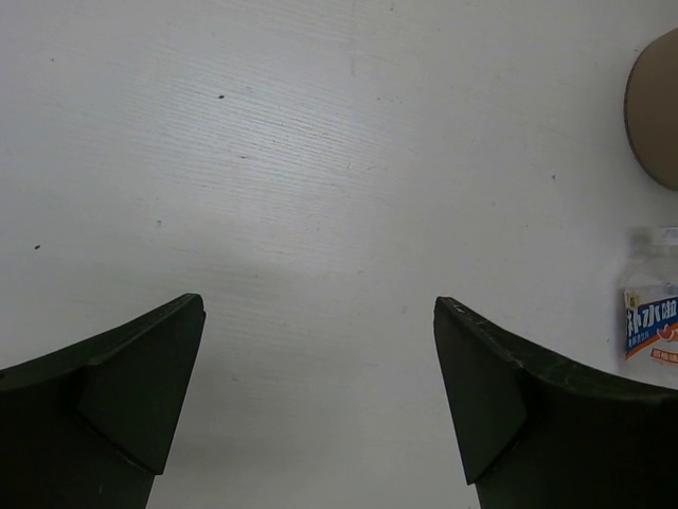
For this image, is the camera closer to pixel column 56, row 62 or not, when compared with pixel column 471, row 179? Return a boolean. True
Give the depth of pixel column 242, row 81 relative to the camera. 296 mm.
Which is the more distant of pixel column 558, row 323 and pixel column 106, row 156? Pixel column 558, row 323.
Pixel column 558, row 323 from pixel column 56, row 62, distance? 446 mm.
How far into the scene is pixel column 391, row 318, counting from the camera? 335 mm.
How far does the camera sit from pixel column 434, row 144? 340 mm.
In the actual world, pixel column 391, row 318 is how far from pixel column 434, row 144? 146 mm.
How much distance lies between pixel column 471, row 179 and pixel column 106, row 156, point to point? 279 mm.
